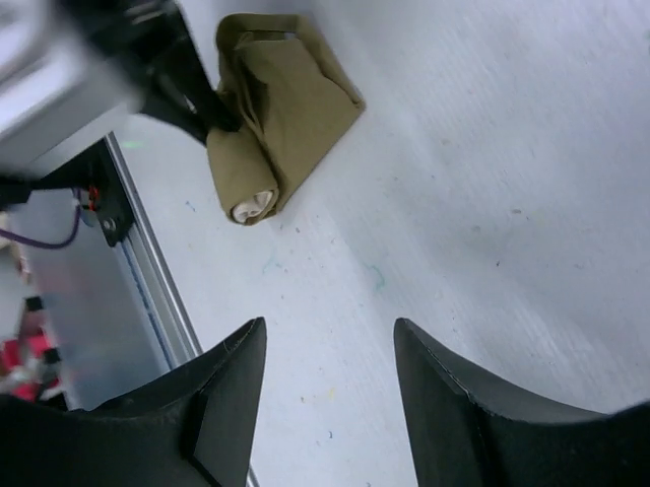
Tell me the distance from the viewpoint to the surface at (209, 215). I need it in millimetres. -> Close to 325 mm.
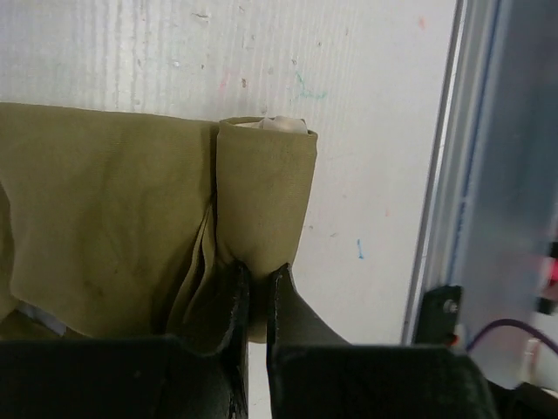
Tell me the distance from the viewpoint to the surface at (209, 177). I need it in millimetres. -> Close to 127 mm.
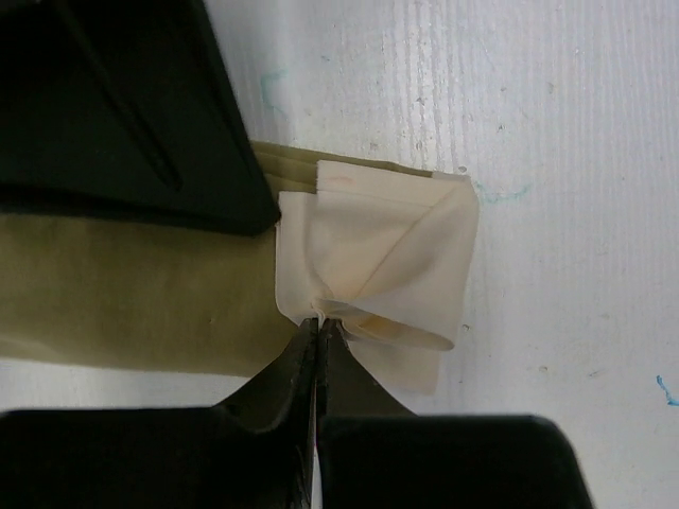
Tell me the distance from the viewpoint to the surface at (362, 157). I need it in millimetres. -> Close to 152 mm.
